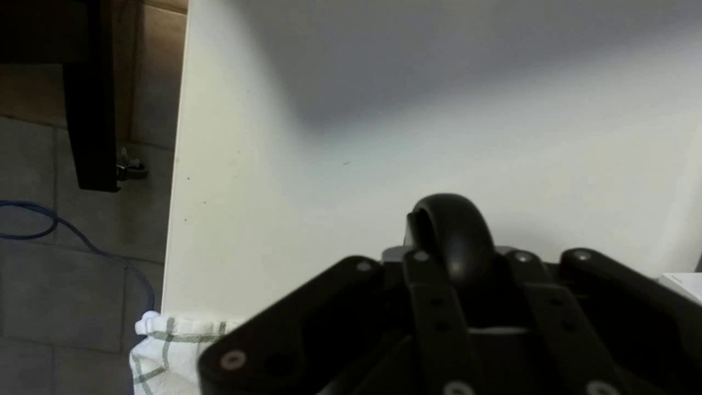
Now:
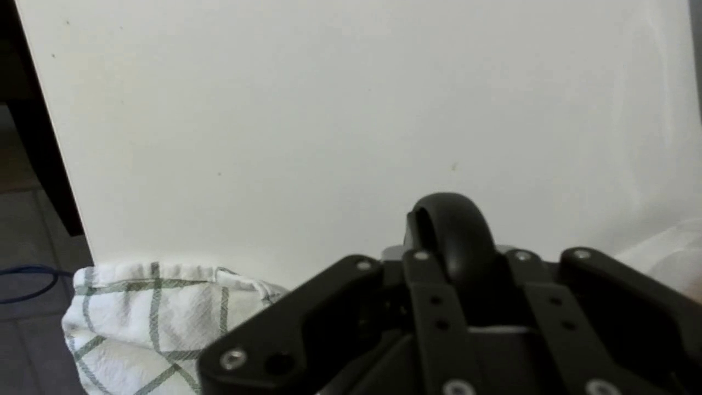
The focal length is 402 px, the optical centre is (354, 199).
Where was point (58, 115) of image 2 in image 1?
[167, 255]
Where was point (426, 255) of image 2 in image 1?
on the gripper
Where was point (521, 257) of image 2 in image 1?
on the gripper
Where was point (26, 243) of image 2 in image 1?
[32, 173]
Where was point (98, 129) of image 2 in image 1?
[193, 270]
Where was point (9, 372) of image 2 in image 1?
out of view
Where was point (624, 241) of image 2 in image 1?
out of view
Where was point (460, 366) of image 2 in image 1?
on the gripper
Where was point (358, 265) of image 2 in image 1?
on the gripper
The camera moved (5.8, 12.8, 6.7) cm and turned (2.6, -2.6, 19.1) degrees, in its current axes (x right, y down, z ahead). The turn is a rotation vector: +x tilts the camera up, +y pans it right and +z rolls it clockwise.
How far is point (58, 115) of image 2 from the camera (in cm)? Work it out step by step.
Same point in image 1: (167, 255)
Lens distortion: small
Corrected for the turn = (167, 255) rotated by (-2.6, 2.6, -19.1) degrees = (218, 327)
Parallax in y = 327 − 115 = 212 px
Pixels from centre = 327 − 199 = 128 px
Depth = (focal length × move down − pixels from centre × move ahead) ÷ parallax = (402 × 12.8 − 128 × 6.7) ÷ 212 = (5145.6 − 857.6) ÷ 212 = 4288 ÷ 212 = 20.2 cm
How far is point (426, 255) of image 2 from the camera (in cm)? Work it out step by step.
Same point in image 1: it moves with the camera, so can't triangulate
Depth ≈ 12.7 cm
